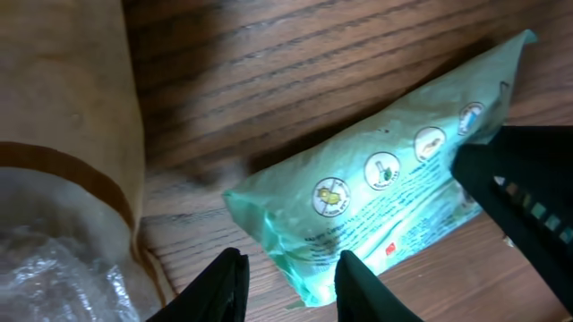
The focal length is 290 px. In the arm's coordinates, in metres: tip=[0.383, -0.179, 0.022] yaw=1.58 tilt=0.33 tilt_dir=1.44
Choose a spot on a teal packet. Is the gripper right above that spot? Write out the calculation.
Teal packet: pixel (364, 196)
Spot straight below the gripper: (281, 255)
Error right in the image ≈ 0.029 m
Error up in the image ≈ 0.018 m
Image right, in the arm's axes = (cos(yaw), sin(yaw)) = (cos(1.58), sin(1.58)) = (-0.009, 1.000)
Image up, in the arm's axes = (-sin(yaw), cos(yaw)) = (-1.000, -0.009)
Move = error right × image right + error up × image up = 0.029 × (-0.009, 1.000) + 0.018 × (-1.000, -0.009) = (-0.018, 0.029) m
New position = tip + move = (0.383, -0.179) + (-0.018, 0.029) = (0.365, -0.150) m
Distance to move = √((-0.018)² + 0.029²) = 0.034 m
Lined up (within 0.02 m)? 0.034 ≥ 0.02, so no
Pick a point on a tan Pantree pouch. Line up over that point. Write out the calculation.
Tan Pantree pouch: pixel (72, 165)
Spot straight below the gripper: (281, 255)
Error right in the image ≈ -0.054 m
Error up in the image ≈ 0.038 m
Image right, in the arm's axes = (cos(yaw), sin(yaw)) = (cos(1.58), sin(1.58)) = (-0.009, 1.000)
Image up, in the arm's axes = (-sin(yaw), cos(yaw)) = (-1.000, -0.009)
Move = error right × image right + error up × image up = -0.054 × (-0.009, 1.000) + 0.038 × (-1.000, -0.009) = (-0.038, -0.054) m
New position = tip + move = (0.383, -0.179) + (-0.038, -0.054) = (0.345, -0.233) m
Distance to move = √((-0.038)² + (-0.054)²) = 0.066 m
Lined up before the move (within 0.02 m)? 0.066 ≥ 0.02, so no
